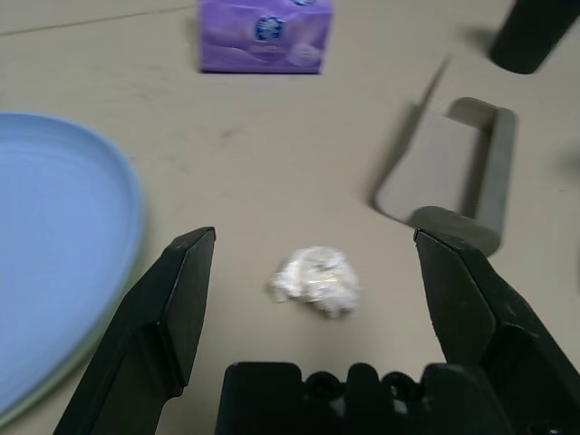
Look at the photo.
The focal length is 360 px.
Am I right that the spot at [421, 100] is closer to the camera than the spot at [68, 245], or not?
No.
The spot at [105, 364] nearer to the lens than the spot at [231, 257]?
Yes.
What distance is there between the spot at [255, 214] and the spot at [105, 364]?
Around 168 millimetres.
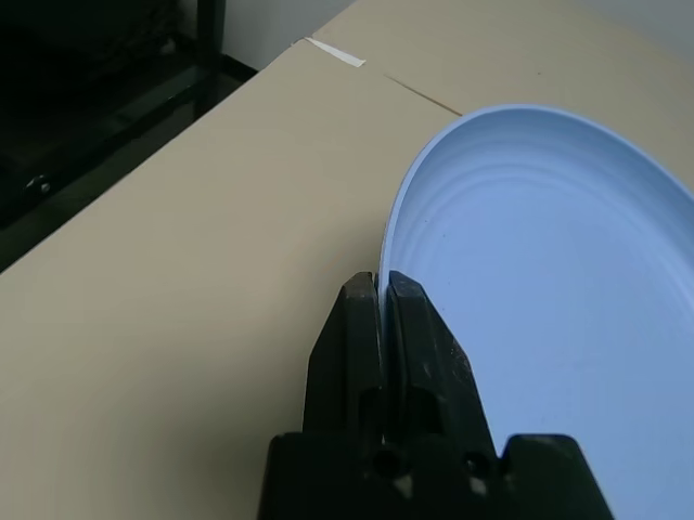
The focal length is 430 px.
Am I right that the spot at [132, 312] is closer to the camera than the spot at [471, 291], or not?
No.
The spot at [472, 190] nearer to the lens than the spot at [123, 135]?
Yes.
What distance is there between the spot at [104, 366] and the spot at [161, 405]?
Around 31 millimetres.
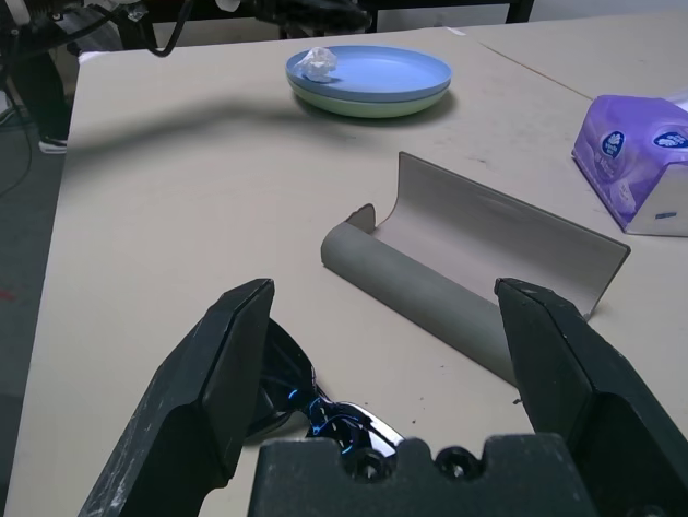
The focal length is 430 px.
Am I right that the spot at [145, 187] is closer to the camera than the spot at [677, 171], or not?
No.
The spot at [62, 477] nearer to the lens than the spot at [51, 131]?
Yes.
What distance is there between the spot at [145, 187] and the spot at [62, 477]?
Around 221 millimetres.
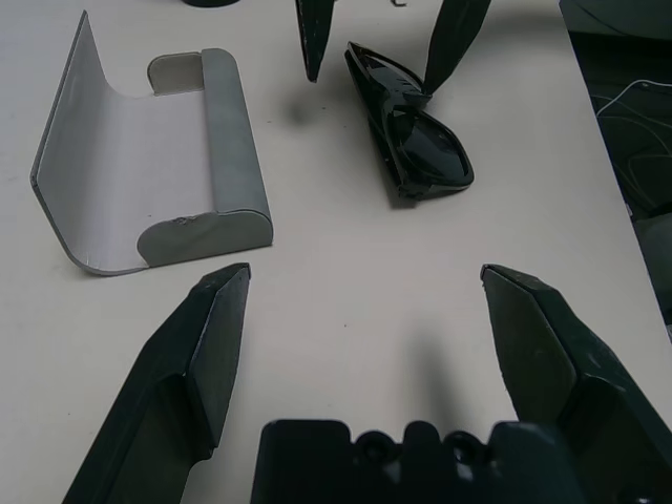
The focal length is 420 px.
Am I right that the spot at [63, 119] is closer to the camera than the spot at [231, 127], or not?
Yes.
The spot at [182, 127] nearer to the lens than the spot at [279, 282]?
No.
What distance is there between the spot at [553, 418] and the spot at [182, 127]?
Around 240 millimetres.
